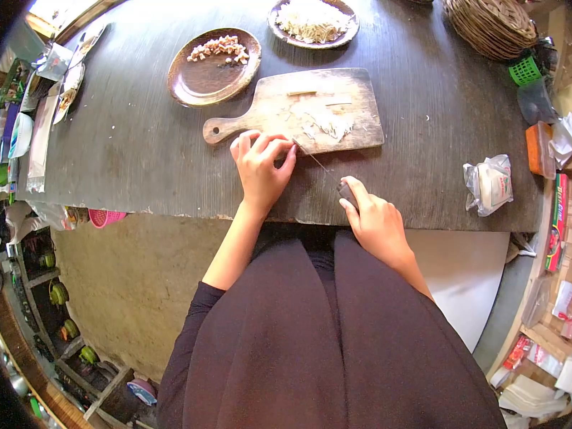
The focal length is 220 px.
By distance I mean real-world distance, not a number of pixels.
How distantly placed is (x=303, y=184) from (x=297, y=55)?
0.264 m

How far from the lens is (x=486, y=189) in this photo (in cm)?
34.6

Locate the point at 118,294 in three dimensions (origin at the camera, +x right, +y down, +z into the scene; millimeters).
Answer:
(-1589, 747, 1532)

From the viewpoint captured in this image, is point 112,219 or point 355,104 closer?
point 355,104

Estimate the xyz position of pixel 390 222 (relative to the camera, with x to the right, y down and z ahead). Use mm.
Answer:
(146, 11, 286)

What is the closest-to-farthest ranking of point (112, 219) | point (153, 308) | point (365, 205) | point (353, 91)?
1. point (365, 205)
2. point (353, 91)
3. point (112, 219)
4. point (153, 308)

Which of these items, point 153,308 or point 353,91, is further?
point 153,308

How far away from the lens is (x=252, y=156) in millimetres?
315

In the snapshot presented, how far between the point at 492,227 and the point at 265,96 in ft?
2.092

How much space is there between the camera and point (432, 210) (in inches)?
14.92

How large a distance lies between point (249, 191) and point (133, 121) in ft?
1.132

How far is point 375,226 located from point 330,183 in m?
0.128

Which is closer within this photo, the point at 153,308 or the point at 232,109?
the point at 232,109

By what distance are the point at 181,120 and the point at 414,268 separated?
0.487 m

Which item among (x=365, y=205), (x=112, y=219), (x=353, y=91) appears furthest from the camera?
(x=112, y=219)

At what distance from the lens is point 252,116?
35.8cm

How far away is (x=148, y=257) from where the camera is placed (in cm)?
150.4

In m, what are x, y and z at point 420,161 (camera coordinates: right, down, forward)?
(0.263, -0.105, 0.368)

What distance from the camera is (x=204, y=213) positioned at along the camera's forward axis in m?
0.397

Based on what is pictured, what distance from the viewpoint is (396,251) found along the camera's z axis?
27.5cm

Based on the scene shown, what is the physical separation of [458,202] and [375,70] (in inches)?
13.13

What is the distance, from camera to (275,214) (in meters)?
0.397

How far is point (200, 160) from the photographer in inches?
15.13
